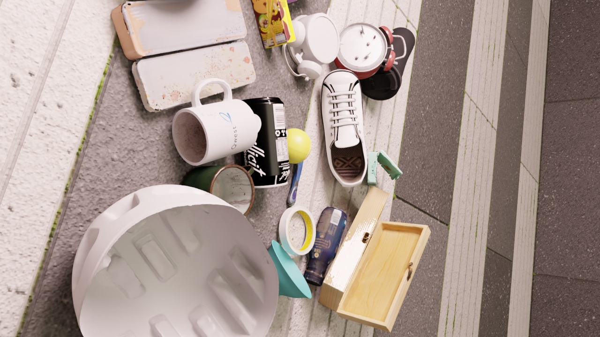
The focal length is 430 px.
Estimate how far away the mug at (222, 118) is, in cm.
64.3
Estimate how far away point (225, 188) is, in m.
0.617
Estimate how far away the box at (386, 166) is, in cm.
95.9
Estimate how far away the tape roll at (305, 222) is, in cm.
83.0
